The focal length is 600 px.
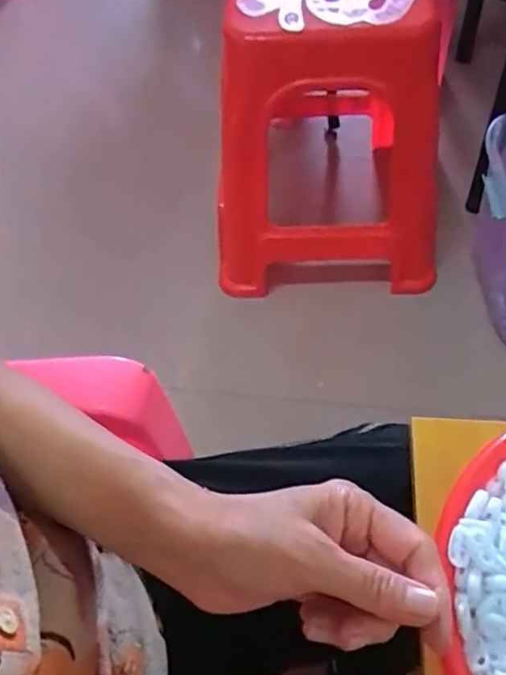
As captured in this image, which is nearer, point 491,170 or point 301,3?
point 301,3

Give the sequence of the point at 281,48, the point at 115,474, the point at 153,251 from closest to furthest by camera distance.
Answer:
1. the point at 115,474
2. the point at 281,48
3. the point at 153,251

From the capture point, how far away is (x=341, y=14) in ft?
2.386

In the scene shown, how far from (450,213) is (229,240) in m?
0.493

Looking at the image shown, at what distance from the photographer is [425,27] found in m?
0.704

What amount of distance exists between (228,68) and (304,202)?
714 mm

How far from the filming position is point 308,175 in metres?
1.393

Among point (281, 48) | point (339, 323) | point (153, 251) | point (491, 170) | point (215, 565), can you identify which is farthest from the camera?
point (153, 251)

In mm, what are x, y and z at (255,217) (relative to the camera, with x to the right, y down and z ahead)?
(5, -188, 937)

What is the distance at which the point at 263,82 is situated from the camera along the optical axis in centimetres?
74.3

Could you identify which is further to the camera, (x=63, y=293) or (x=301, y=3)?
(x=63, y=293)

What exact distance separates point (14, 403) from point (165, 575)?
13.5 centimetres

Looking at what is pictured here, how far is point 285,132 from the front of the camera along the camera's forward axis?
1.346m

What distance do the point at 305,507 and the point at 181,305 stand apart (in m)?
1.829

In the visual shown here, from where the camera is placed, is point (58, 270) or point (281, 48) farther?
point (58, 270)

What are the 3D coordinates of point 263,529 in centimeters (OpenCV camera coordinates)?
(0.5, 8.6, 27.5)

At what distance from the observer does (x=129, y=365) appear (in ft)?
1.534

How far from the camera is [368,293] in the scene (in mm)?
1067

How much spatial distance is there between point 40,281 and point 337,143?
1.372 m

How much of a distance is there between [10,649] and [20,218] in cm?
209.4

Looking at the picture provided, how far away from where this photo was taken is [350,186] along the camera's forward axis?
1324mm

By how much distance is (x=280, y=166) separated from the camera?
142.9cm

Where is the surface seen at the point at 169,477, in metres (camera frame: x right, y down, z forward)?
(-0.042, 0.071, 0.312)
